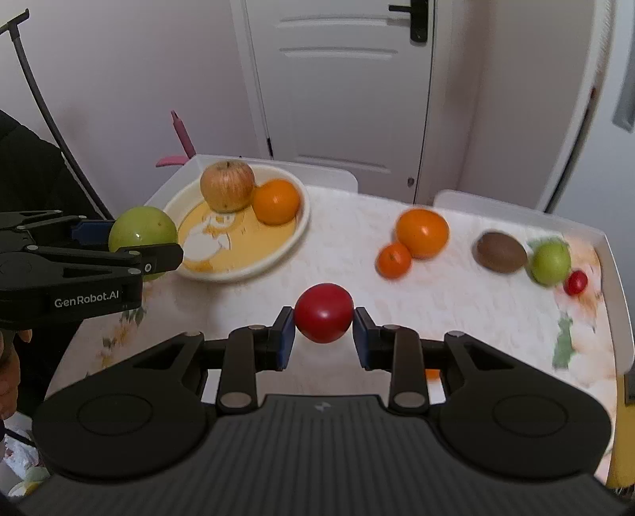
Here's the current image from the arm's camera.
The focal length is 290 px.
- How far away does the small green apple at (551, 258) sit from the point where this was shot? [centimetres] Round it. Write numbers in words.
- twenty-six centimetres
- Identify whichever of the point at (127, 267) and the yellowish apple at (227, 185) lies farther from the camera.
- the yellowish apple at (227, 185)
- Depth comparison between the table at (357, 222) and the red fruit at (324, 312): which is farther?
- the table
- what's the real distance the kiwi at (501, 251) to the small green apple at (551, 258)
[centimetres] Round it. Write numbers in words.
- six centimetres
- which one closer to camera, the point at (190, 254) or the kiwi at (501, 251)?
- the kiwi at (501, 251)
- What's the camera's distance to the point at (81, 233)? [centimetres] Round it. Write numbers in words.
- sixteen centimetres
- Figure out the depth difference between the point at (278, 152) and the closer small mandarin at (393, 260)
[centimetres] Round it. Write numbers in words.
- one hundred nineteen centimetres
